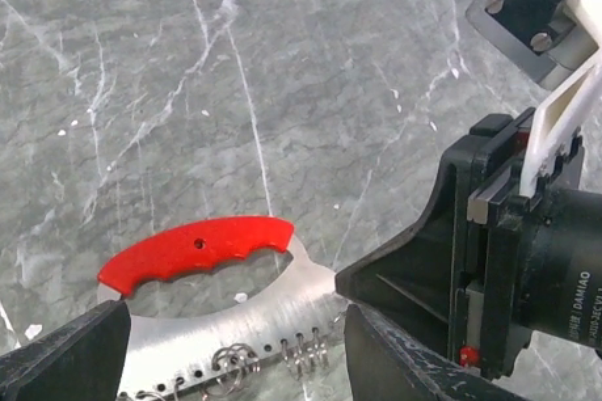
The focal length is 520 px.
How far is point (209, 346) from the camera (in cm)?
27.9
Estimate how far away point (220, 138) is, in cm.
34.0
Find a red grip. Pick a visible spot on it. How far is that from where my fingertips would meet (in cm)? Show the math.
Where the fingertips would meet: at (260, 319), depth ≈ 14.9 cm
Red grip: at (200, 245), depth ≈ 29.5 cm
Ahead = object depth - fingertip depth = 29.5 - 14.9 = 14.6 cm
Right of the fingertips ≈ -3.3 cm
Down from the fingertips ≈ -2.4 cm
Straight-line distance = sqrt(ahead^2 + right^2 + down^2) = sqrt(14.6^2 + (-3.3)^2 + (-2.4)^2) = 15.2 cm
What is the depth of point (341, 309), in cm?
31.2
